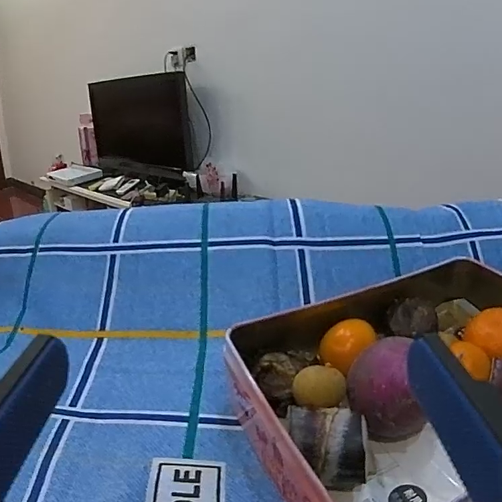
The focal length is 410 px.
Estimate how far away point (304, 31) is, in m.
1.37
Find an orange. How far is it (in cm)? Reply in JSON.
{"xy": [498, 330], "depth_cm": 20.9}
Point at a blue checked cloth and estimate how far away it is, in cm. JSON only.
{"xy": [141, 290], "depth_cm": 31.7}
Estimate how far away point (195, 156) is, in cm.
187.8
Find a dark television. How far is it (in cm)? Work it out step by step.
Pixel: (141, 112)
Edges: (136, 76), (146, 166)
Size in pixels = √((146 − 136)² + (166 − 76)²) = 91 px
Real size ≈ 44.6 cm
Depth = focal length × real size ÷ size in pixels = 410 × 44.6 ÷ 91 = 200.9 cm
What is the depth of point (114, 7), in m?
2.04
